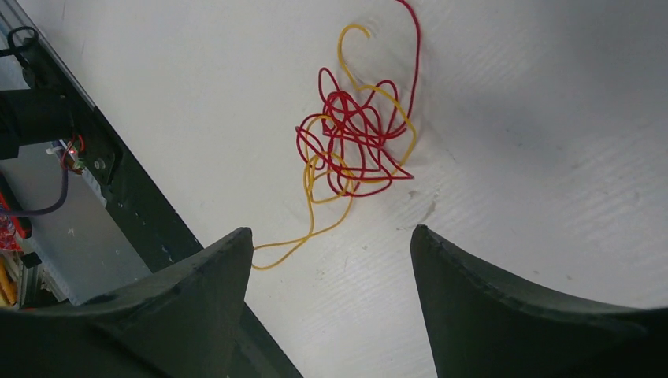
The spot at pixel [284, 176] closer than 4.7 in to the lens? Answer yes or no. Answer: no
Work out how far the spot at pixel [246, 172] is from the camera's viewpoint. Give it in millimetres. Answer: roughly 302 mm
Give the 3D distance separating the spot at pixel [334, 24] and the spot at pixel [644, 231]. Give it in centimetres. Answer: roughly 20.9 cm
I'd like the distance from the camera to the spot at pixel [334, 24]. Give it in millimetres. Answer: roughly 219 mm
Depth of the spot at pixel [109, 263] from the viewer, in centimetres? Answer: roughly 52.4 cm
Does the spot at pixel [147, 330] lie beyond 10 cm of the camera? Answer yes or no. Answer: no
